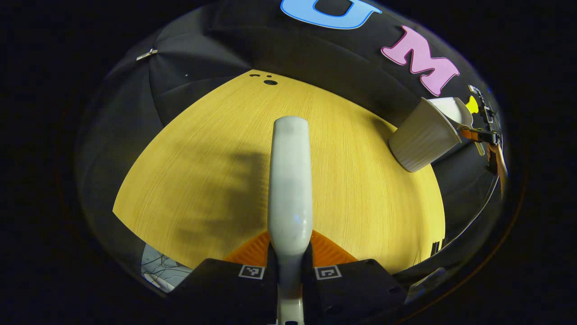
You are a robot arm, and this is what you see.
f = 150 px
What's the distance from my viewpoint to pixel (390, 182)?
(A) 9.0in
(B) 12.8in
(B) 12.8in
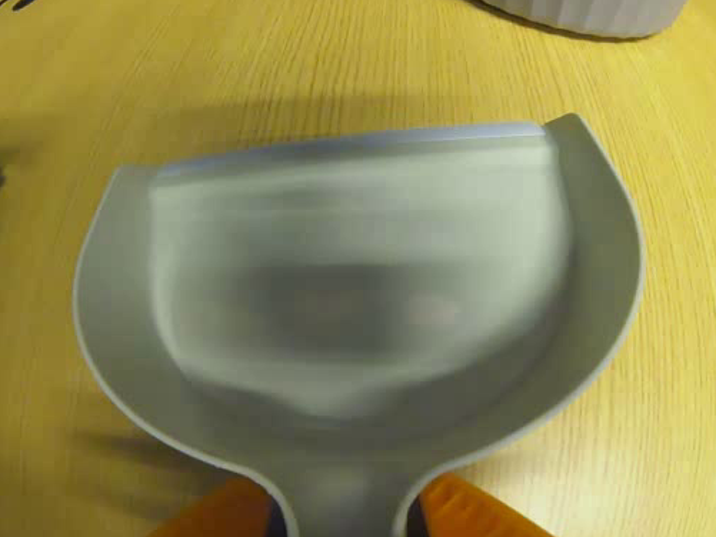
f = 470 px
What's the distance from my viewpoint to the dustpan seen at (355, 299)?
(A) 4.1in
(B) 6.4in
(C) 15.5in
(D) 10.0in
(B) 6.4in
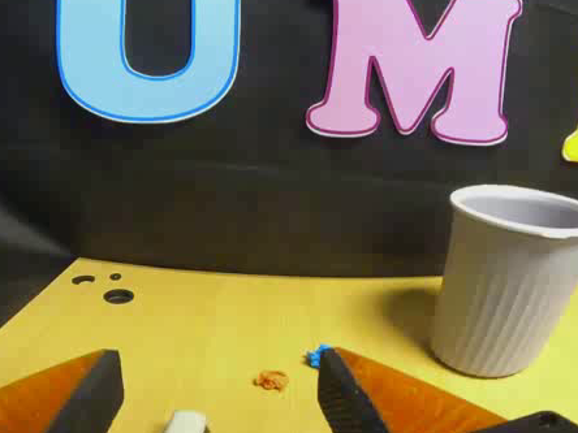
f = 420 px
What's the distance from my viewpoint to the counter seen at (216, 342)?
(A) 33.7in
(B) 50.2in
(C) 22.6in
(C) 22.6in
